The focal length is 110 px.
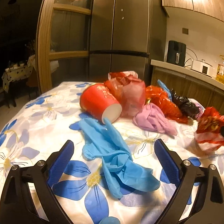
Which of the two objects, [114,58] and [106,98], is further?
[114,58]

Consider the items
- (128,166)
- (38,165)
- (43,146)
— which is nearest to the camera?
(38,165)

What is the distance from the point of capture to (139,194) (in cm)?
9.9

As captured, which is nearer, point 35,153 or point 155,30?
point 35,153

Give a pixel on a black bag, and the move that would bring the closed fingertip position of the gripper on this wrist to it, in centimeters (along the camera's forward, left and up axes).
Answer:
(185,103), offset (9.9, -18.8, 5.8)

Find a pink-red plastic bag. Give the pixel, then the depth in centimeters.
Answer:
(131, 96), 21.8 centimeters

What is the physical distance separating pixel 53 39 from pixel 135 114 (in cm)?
113.5

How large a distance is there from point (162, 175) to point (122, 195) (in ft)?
0.23

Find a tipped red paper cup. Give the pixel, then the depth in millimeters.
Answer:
(99, 103), 206 millimeters

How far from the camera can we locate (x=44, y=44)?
0.70 m

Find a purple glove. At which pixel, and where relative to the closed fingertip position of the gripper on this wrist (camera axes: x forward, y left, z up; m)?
[152,119], offset (0.087, -0.085, 0.020)

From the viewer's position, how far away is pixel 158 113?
0.23m

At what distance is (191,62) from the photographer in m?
0.91

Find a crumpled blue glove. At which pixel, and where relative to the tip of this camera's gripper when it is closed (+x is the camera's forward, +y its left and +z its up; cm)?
[114, 155], offset (-0.1, -0.2, -2.0)

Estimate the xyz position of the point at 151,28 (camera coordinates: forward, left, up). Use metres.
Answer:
(0.653, -0.334, 0.718)

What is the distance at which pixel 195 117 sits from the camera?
0.25 metres

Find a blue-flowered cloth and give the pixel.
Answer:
(28,131)

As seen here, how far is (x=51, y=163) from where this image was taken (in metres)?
0.07

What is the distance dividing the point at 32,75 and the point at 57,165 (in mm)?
1709

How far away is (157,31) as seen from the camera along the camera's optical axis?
0.76 m

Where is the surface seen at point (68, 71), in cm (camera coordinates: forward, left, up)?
(110.9, 51.2, 47.9)

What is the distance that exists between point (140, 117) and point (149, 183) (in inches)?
5.63

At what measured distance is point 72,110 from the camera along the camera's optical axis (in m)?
0.25
